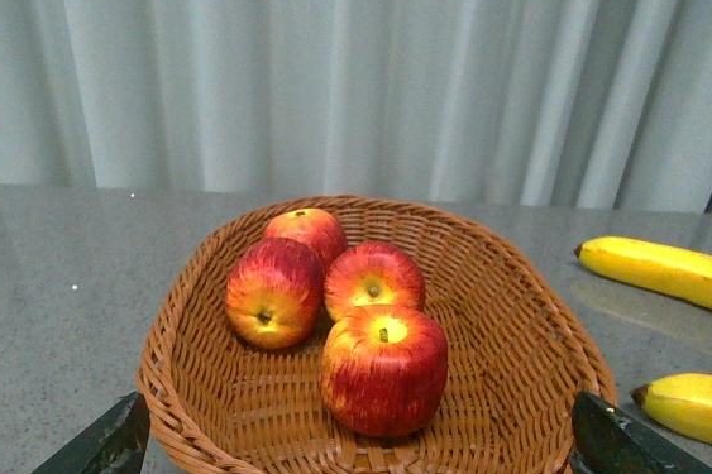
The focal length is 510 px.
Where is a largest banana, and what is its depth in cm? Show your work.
Location: (670, 271)
Opposite edges: (641, 286), (654, 242)
Size in the image = √((654 - 641)² + (286 - 242)²) = 46 px
True size ≈ 4.1 cm
Depth = focal length · true size / size in the image = 510 · 4.1 / 46 = 45.5 cm
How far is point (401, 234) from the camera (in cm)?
44.4
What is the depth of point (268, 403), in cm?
30.3
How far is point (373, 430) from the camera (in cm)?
26.1
